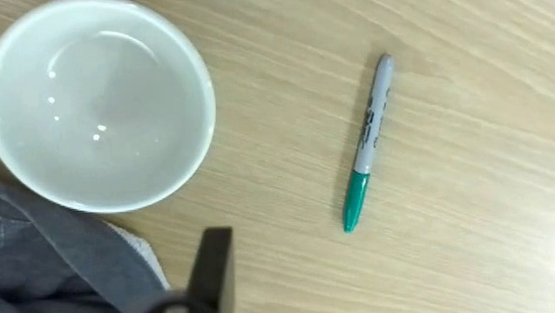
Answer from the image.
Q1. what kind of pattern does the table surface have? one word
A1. Woodgrain

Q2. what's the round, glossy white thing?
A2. a bowl

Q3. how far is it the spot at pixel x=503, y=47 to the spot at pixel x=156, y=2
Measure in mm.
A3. My estimate is 238 millimetres.

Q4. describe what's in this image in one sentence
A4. A white bowl, a grey and green marker and some dark grey cloth are on a light wooden table, with a dark, blurry part of what looks like the gripper at the bottom edge.

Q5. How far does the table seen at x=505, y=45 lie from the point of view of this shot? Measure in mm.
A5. Its depth is about 447 millimetres.

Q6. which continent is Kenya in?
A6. Kenya is in Africa.

